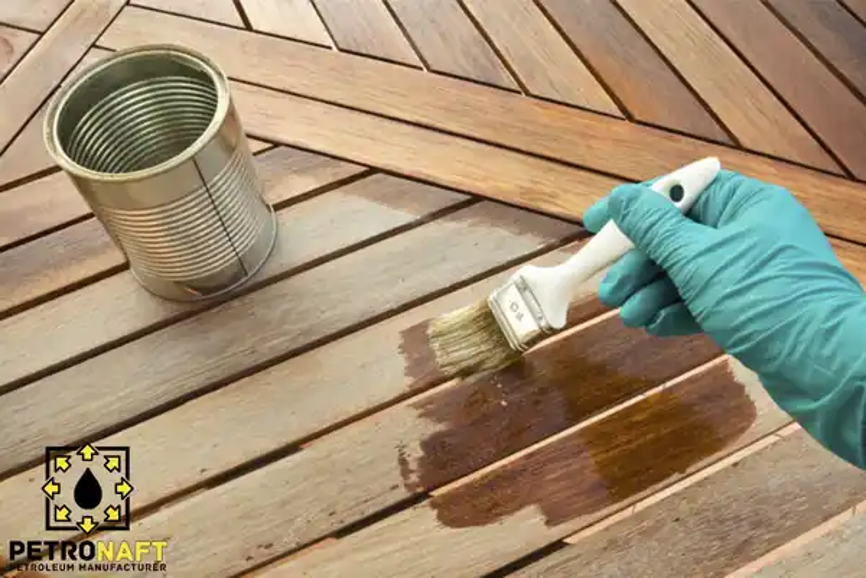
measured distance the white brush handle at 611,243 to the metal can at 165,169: 228 millimeters.
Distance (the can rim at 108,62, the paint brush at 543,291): 266 millimeters.
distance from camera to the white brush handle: 651 millimeters.
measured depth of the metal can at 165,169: 666 millimeters.
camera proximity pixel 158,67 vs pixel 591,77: Pixel 158,67.
